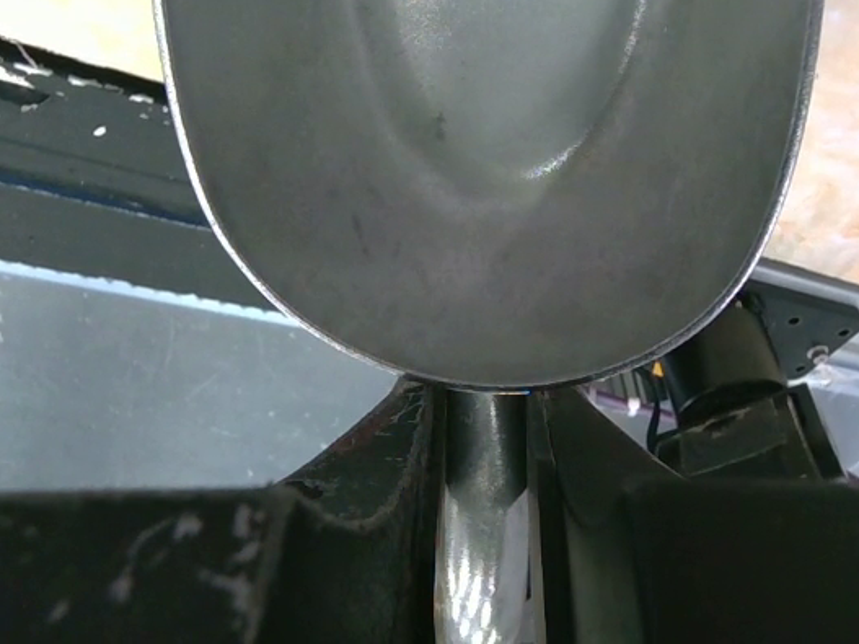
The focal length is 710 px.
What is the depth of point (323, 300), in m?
0.106
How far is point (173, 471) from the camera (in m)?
0.495
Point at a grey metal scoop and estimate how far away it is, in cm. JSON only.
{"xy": [491, 48], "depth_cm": 12.3}
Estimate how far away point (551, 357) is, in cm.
10.7
